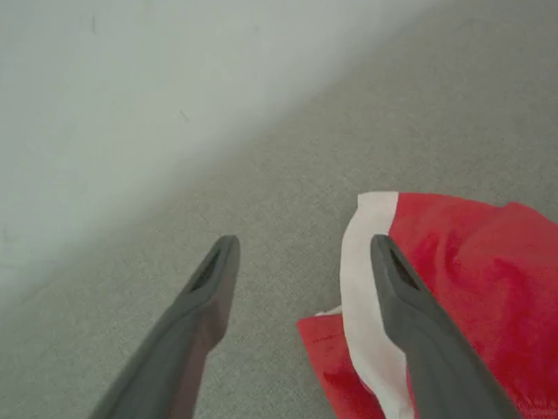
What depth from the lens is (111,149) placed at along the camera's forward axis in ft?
1.256

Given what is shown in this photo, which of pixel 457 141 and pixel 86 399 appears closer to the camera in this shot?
pixel 86 399

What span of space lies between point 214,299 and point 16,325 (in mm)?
325

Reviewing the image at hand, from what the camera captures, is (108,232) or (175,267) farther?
(108,232)

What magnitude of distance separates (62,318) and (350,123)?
0.320 meters

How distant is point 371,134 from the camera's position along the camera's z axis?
12.94 inches

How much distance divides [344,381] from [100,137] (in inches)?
13.07

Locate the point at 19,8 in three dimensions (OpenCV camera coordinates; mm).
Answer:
(-201, -155, 265)

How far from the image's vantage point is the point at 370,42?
48.2 cm

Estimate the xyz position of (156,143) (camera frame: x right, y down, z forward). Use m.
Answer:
(-0.143, -0.077, 0.409)

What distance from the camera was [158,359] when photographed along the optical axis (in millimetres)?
67

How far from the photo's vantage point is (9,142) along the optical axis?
0.325 metres

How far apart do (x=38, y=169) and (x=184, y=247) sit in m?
0.179

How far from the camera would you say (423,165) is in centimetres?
28.5

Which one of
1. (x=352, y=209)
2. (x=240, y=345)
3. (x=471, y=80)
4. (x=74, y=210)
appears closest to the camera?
(x=240, y=345)

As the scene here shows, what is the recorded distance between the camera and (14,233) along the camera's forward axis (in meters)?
0.386

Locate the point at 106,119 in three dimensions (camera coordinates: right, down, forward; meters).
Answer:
(-0.176, -0.092, 0.360)

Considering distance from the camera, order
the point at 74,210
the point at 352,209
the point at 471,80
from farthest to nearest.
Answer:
the point at 74,210 > the point at 471,80 > the point at 352,209

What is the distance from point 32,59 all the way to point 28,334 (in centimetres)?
23.2

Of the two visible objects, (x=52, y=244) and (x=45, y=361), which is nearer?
(x=45, y=361)

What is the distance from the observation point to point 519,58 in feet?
1.111

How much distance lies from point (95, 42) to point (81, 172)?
141mm

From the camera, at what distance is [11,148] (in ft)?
1.080
